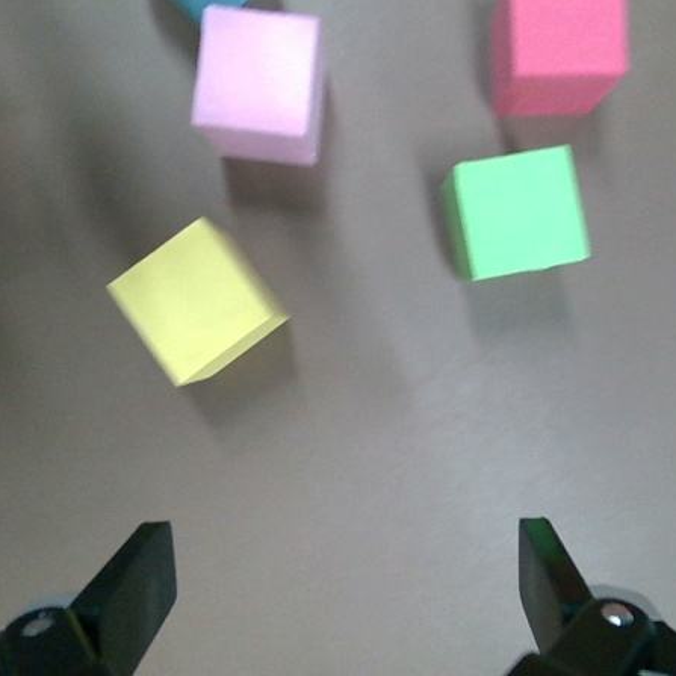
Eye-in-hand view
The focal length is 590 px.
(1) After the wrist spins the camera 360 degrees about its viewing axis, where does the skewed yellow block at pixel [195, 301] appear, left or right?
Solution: left
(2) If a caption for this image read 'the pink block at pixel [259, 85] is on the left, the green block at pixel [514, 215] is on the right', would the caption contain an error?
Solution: no
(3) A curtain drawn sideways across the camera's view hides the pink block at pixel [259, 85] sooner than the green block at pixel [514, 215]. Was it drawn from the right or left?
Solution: left
